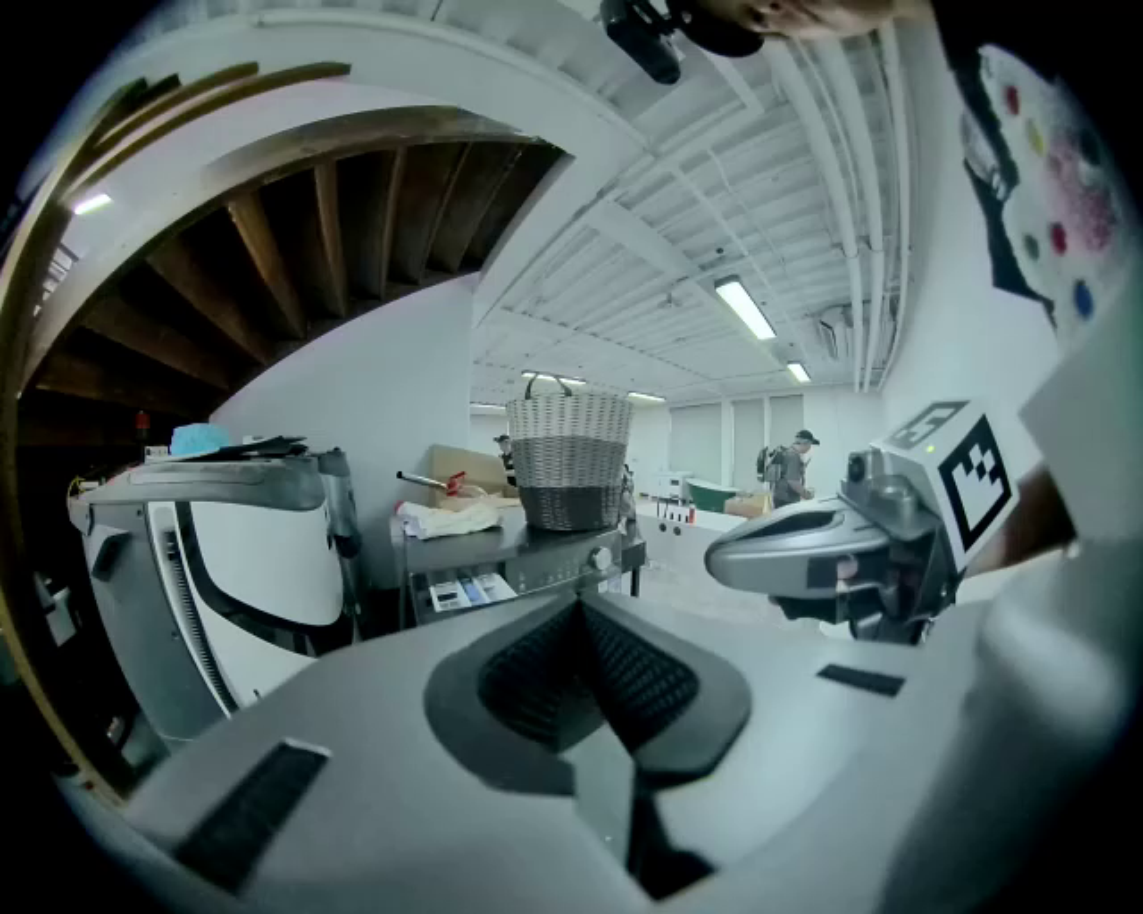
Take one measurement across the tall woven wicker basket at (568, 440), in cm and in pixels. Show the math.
True span ≈ 34.9 cm
Edges: (512, 450), (622, 465)
Span in pixels = √((622 − 512)² + (465 − 450)²) = 111 px
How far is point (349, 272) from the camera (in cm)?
107.7
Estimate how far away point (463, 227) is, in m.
1.239
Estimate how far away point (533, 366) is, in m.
4.458
